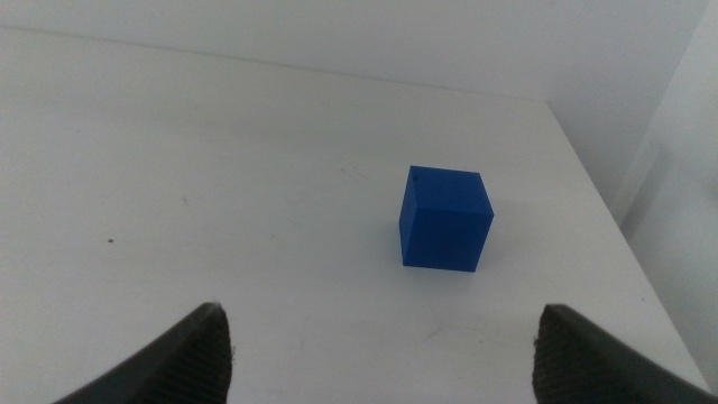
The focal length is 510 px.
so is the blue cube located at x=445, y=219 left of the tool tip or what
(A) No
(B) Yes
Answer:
A
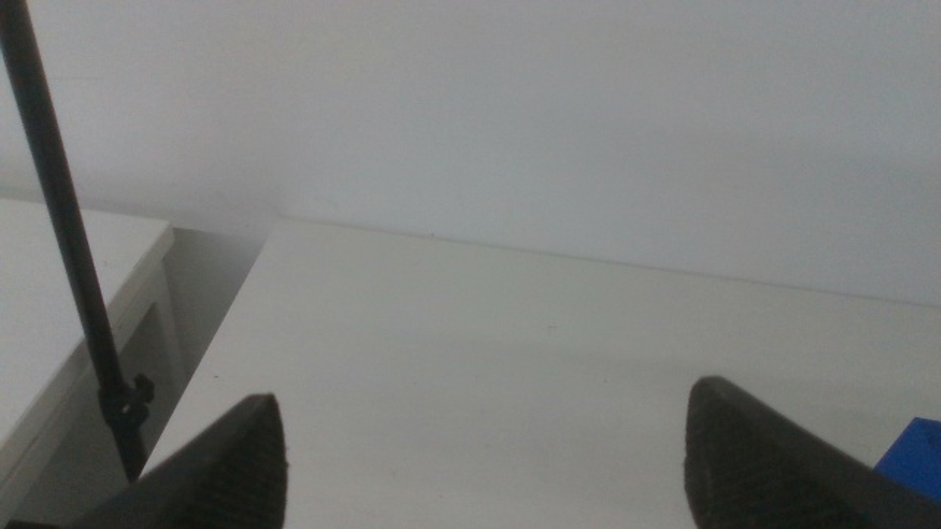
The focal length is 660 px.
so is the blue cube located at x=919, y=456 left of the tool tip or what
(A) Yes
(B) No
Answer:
B
